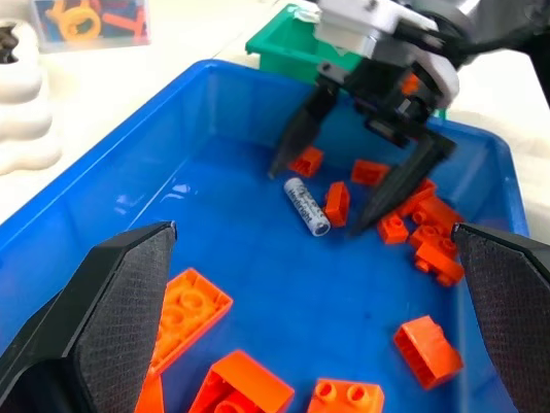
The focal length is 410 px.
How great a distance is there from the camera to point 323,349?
8.17 inches

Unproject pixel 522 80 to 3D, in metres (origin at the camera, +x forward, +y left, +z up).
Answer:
(0.542, -0.336, 0.171)

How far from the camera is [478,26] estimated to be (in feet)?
0.750

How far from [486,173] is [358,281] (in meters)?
0.121

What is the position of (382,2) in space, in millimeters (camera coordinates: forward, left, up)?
(189, -51, 96)

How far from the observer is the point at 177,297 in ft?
0.671

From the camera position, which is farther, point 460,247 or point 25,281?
point 25,281

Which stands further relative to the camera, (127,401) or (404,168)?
(404,168)

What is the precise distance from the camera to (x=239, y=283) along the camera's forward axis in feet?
0.760

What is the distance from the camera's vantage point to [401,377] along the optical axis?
20.0cm

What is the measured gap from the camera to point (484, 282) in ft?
0.290

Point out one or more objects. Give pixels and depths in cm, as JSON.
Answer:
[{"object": "battery", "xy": [306, 206], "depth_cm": 26.6}, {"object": "brick", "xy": [337, 204], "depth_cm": 27.0}, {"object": "blue bin", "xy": [207, 91], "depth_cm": 31.3}]

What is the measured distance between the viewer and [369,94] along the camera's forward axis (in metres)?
0.253

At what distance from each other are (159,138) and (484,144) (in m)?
0.224

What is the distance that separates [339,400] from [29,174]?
253mm

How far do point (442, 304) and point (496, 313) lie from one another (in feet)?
0.544

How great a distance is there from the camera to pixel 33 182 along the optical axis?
0.280 metres

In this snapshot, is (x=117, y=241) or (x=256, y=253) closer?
(x=117, y=241)
